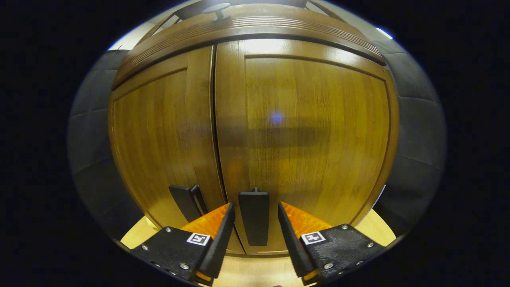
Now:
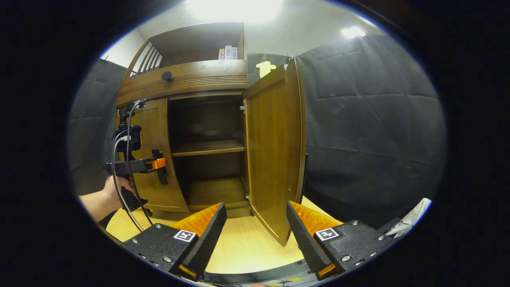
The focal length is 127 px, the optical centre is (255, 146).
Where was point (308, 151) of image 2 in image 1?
hidden
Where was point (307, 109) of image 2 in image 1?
hidden
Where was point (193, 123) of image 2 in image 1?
hidden
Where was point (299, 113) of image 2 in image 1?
moved
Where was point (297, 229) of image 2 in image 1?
on the gripper
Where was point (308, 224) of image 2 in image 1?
on the gripper
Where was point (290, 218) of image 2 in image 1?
on the gripper
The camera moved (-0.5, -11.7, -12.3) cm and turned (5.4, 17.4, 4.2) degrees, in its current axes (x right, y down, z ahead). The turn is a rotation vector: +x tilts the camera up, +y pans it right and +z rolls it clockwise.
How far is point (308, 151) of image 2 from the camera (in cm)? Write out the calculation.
Same point in image 1: hidden, so can't triangulate
Depth by eye ≈ 99.8 cm
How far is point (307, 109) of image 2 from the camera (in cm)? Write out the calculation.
Same point in image 1: hidden, so can't triangulate
Depth by eye ≈ 96.9 cm
